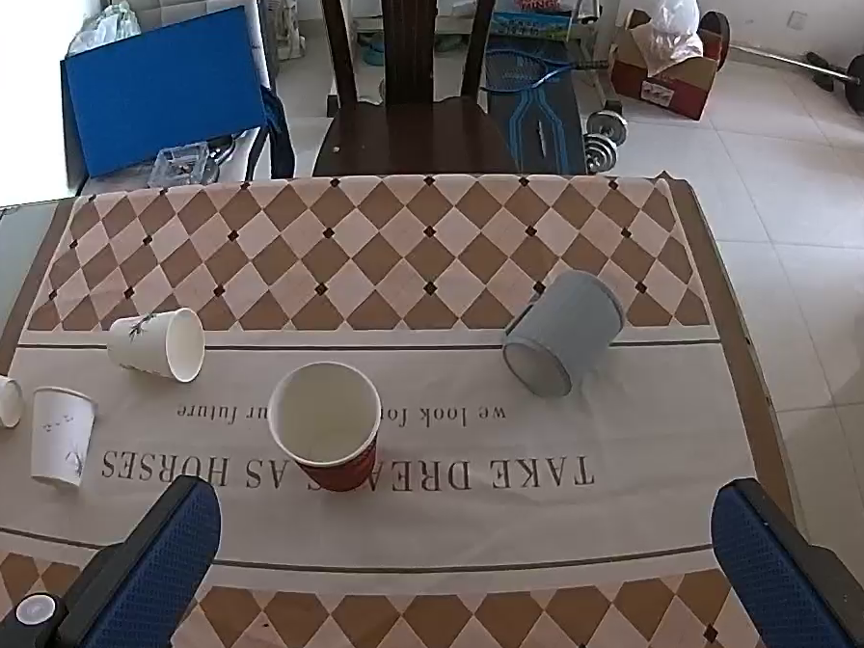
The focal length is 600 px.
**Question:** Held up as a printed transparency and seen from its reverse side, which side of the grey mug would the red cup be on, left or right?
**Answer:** right

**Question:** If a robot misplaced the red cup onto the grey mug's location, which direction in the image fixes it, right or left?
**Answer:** left

